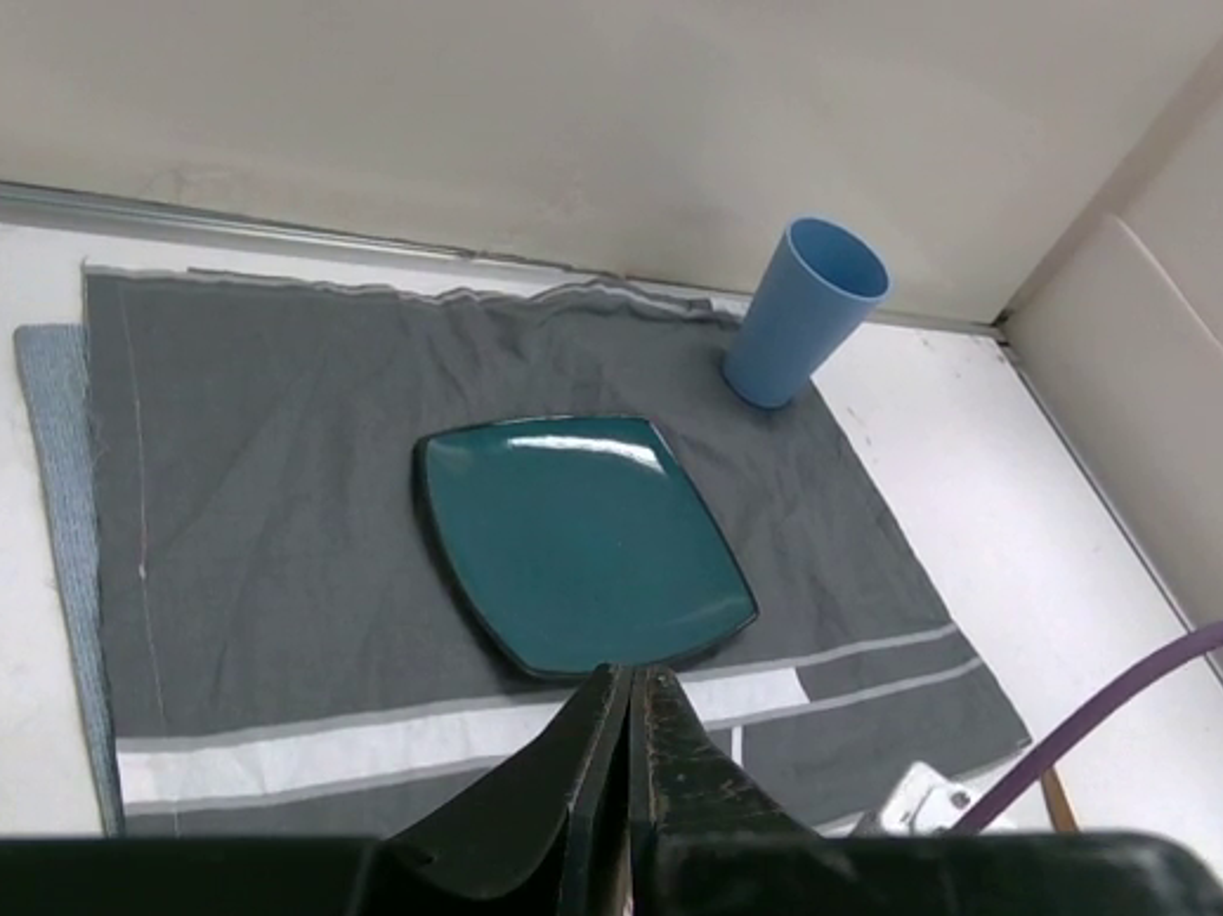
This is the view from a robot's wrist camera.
the on-screen vertical direction for getting the cloth @ x=305, y=683 to the blue cup is up
In this picture, the blue cup is positioned, with respect to the cloth @ x=305, y=683, to the right.
